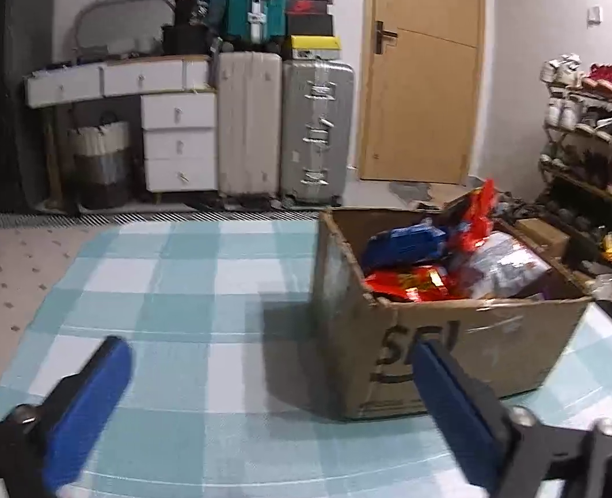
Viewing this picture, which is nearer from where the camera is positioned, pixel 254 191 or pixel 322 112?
pixel 322 112

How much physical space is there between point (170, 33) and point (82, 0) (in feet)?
2.640

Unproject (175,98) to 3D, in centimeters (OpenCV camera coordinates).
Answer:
(-58.4, -68.3, 143.2)

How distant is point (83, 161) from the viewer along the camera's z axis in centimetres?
145.9

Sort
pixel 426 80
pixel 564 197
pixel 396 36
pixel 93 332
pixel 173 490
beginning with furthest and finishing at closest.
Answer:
pixel 426 80 > pixel 396 36 > pixel 564 197 > pixel 93 332 > pixel 173 490

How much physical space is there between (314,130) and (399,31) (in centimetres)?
104.8

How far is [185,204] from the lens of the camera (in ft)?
5.597

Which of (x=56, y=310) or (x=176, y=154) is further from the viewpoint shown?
(x=176, y=154)

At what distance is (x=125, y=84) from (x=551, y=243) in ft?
6.667

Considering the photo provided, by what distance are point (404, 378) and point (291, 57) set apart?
5.518 feet

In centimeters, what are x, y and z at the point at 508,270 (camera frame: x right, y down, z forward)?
(16.1, 1.7, 24.9)

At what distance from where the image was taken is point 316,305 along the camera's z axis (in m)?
0.329

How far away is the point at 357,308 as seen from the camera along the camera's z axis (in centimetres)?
21.4

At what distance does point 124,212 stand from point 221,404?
1603 mm

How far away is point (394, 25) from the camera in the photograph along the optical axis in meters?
1.884

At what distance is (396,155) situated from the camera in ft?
7.594

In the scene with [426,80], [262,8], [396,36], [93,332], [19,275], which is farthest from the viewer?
[426,80]

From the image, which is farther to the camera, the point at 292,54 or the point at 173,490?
the point at 292,54

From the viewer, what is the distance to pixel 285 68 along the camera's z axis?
58.87 inches

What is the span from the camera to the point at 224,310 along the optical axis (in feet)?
1.120

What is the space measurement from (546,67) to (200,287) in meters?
1.922

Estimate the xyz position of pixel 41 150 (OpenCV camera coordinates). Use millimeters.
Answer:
(-1428, -532, 1480)

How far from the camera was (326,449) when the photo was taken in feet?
0.707
